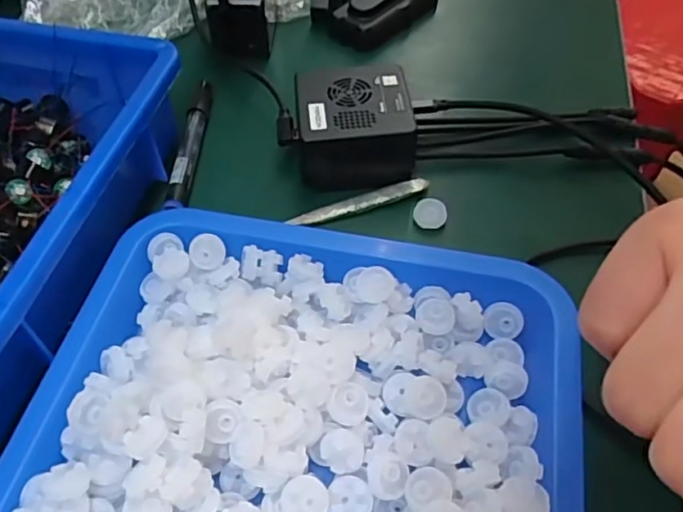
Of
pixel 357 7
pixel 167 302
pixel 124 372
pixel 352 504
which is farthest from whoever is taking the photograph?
pixel 357 7

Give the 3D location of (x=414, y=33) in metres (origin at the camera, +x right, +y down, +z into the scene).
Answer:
(0.061, -0.193, 0.514)

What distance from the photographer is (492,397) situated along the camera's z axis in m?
0.305

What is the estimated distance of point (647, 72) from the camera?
942mm

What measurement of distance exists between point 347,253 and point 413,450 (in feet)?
0.375

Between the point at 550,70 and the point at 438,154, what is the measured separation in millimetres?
157

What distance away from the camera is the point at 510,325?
332 millimetres

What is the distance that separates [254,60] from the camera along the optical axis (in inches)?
19.30

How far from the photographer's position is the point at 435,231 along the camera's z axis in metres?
0.387

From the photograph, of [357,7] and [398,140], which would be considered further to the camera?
[357,7]

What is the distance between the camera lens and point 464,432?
0.290 m

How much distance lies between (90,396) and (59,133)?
0.689 ft

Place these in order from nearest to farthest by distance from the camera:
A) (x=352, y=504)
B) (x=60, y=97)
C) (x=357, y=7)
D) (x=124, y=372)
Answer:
(x=352, y=504) < (x=124, y=372) < (x=60, y=97) < (x=357, y=7)

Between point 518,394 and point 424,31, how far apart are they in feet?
1.108

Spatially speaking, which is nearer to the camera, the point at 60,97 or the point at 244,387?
the point at 244,387

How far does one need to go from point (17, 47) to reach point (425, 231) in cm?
31.5

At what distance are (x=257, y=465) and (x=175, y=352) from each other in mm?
65

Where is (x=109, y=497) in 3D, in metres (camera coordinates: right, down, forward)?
(-0.111, 0.115, 0.273)

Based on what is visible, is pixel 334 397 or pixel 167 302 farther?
pixel 167 302

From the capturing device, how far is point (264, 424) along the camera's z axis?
10.64 inches

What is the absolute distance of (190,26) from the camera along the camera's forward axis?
1.679 ft

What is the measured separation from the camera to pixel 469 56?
510mm

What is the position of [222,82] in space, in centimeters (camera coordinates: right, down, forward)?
(-9.8, -14.1, 47.2)
